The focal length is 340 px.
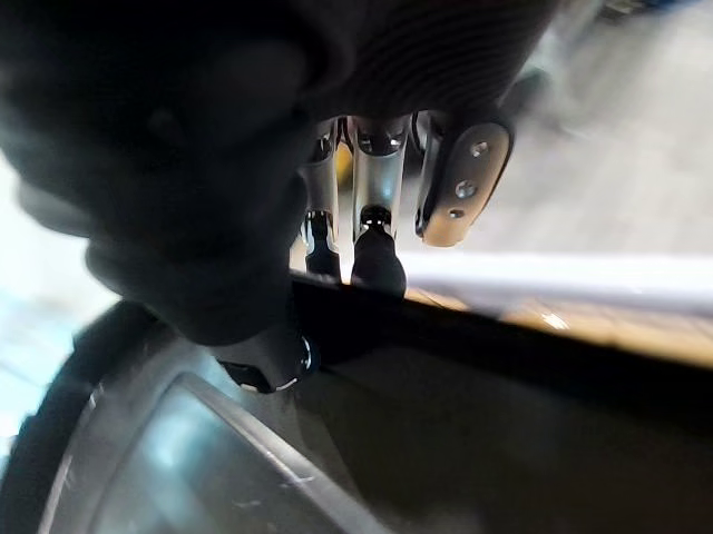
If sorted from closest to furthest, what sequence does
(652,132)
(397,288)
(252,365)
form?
(252,365), (397,288), (652,132)

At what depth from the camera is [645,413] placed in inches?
3.30

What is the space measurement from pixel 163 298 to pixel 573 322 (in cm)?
16.9

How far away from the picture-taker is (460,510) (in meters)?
0.09

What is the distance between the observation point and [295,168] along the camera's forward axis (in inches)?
2.35

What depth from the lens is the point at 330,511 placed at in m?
0.10

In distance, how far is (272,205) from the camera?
59 mm

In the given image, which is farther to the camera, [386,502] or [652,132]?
[652,132]

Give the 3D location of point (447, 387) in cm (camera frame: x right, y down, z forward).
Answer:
(3.0, 3.2, 10.1)

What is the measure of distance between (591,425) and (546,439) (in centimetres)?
1.2

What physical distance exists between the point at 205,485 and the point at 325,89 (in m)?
0.14

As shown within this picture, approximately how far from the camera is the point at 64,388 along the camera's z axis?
0.18 meters

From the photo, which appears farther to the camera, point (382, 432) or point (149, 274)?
point (382, 432)

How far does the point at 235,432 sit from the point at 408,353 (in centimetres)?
7.4

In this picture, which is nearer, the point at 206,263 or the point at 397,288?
the point at 206,263

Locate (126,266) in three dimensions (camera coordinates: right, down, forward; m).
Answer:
(-0.038, -0.002, 0.058)

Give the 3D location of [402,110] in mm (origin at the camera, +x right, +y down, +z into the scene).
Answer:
(12, -35, 69)

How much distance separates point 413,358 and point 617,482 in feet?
0.19

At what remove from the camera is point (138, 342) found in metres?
0.18

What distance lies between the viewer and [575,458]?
0.09 meters

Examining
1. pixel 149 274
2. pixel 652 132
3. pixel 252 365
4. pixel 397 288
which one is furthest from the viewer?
pixel 652 132

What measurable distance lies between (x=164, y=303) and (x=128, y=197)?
24 mm

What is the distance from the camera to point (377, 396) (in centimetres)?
10.5
